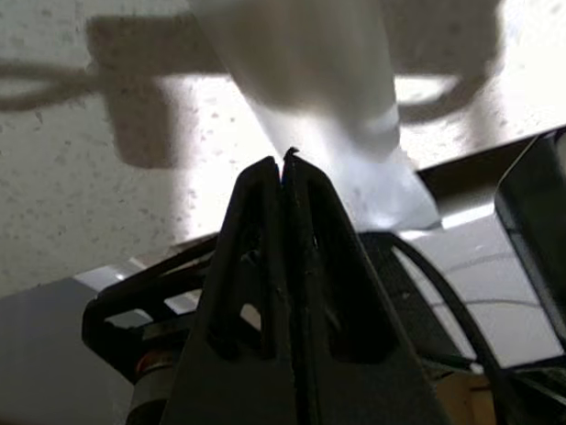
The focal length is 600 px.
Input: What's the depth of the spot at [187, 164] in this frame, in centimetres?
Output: Looks like 18.2 cm.
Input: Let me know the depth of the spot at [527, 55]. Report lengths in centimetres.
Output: 15.2 cm.
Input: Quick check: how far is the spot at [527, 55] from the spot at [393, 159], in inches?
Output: Somewhere around 1.7 in.
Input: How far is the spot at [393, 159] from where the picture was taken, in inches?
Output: The spot at [393, 159] sits about 6.7 in away.
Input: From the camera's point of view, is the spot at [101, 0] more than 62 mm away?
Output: yes
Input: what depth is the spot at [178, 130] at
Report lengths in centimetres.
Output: Depth: 16.8 cm.
